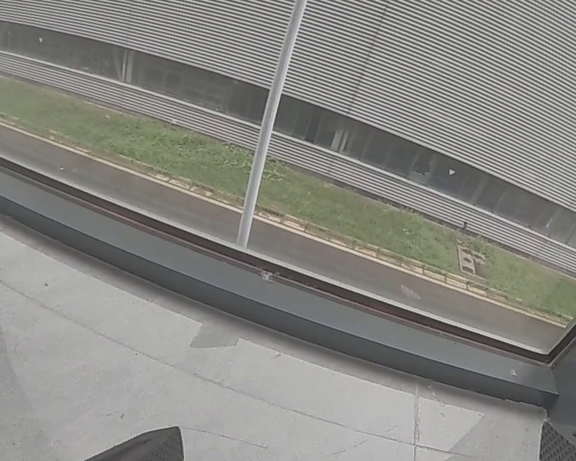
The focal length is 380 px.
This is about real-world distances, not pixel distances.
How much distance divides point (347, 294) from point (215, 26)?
451mm

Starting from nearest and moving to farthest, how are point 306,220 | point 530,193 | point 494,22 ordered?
point 494,22 < point 530,193 < point 306,220

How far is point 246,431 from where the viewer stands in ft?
1.46

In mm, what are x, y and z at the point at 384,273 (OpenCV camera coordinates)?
(153, 69, 590)

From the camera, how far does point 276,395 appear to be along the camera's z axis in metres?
0.50

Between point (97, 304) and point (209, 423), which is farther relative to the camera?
point (97, 304)

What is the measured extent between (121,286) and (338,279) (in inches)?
13.90

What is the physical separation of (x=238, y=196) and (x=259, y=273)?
0.420ft

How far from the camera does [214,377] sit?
1.641ft

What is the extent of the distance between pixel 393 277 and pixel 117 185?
0.50 m

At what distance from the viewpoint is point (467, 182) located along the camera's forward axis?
0.48m

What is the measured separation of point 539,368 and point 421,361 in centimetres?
24.0

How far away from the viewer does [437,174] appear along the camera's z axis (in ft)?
1.61

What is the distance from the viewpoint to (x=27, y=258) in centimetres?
58.8

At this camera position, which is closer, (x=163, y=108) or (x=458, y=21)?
(x=458, y=21)

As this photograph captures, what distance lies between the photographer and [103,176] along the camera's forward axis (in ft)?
2.13

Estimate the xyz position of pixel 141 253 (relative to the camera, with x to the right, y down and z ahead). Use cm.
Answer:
(-23.4, 3.6, 59.8)

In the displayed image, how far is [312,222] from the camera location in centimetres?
58.2

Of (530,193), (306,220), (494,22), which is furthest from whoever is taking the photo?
(306,220)

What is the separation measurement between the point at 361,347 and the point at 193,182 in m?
0.37

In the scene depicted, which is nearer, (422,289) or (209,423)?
(209,423)

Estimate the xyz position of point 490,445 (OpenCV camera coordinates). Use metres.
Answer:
(0.297, 0.331, 0.469)

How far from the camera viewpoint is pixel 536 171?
1.456ft
